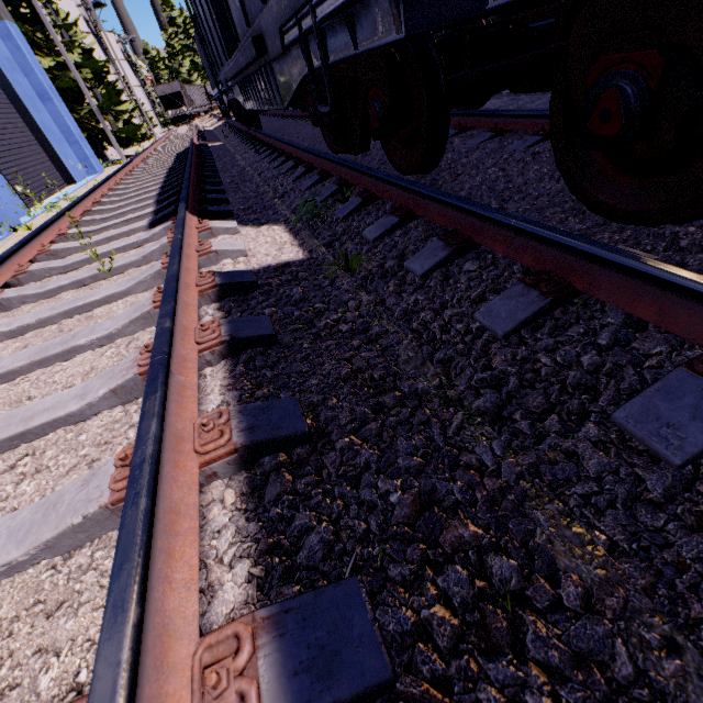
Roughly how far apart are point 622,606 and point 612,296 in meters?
1.16

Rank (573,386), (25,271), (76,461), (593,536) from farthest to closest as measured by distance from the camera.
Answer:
1. (25,271)
2. (76,461)
3. (573,386)
4. (593,536)

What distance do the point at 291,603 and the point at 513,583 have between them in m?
0.59

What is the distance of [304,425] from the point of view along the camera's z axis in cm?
137

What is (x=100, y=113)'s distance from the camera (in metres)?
16.5

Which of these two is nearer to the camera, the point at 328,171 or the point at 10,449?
the point at 10,449

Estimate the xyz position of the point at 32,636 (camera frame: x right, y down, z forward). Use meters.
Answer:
(-0.95, 0.85, 1.05)

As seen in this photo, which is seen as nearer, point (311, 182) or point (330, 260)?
point (330, 260)

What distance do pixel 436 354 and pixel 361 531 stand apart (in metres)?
0.93

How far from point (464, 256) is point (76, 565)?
2.37 meters

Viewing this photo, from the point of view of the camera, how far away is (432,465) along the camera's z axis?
127 centimetres

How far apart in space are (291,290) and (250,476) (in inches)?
60.1

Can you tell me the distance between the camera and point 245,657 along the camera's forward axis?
76 cm

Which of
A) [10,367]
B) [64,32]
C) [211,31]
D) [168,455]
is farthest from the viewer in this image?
[64,32]

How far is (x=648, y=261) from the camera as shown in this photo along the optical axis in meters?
1.36

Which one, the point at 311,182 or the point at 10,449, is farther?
the point at 311,182

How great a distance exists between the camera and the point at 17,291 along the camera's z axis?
3.45 meters

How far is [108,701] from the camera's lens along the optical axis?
2.06 feet

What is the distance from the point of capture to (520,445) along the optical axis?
1.27 meters

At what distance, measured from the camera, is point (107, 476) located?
50.8 inches

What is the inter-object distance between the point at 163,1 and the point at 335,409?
97810 mm

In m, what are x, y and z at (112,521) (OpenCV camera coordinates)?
(-0.85, 0.60, 1.25)

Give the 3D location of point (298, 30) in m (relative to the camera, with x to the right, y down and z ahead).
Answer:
(-0.47, -2.83, 3.10)
